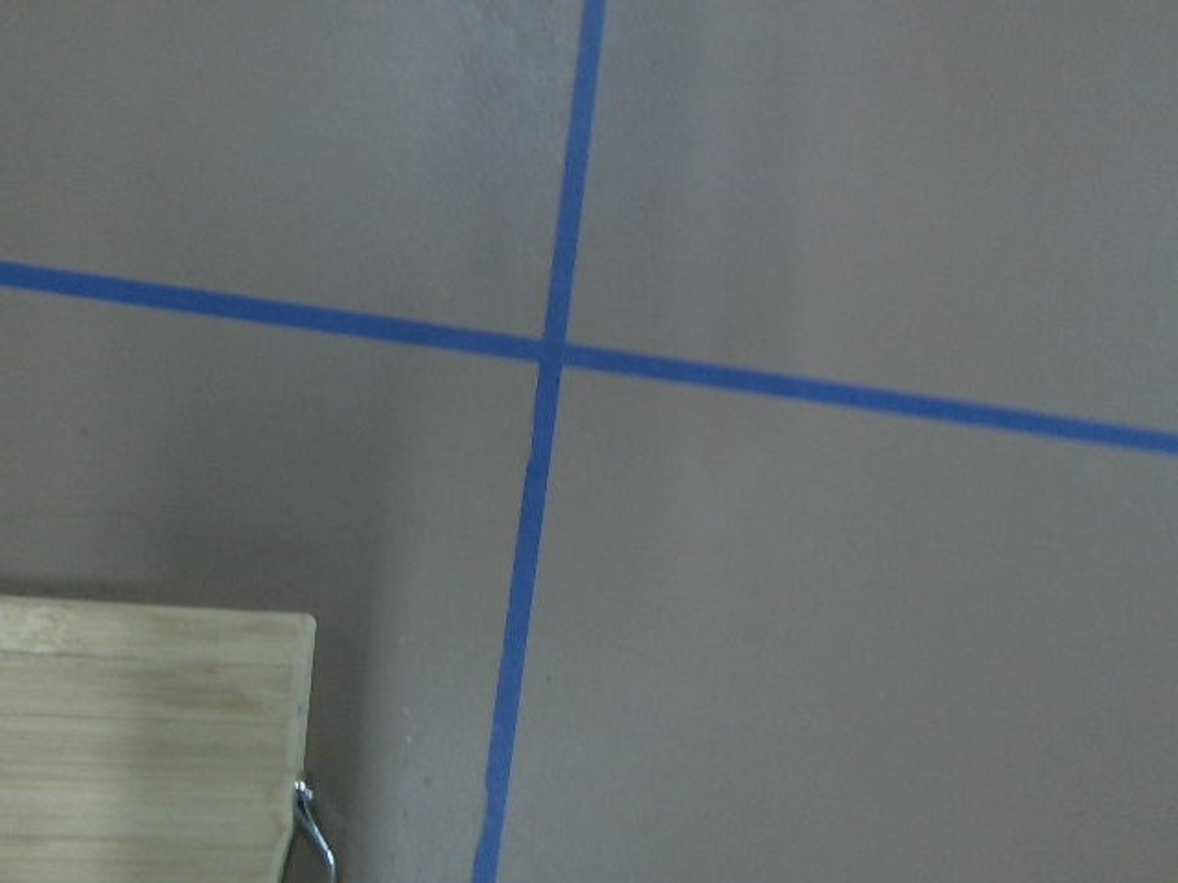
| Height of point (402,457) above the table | 0 cm |
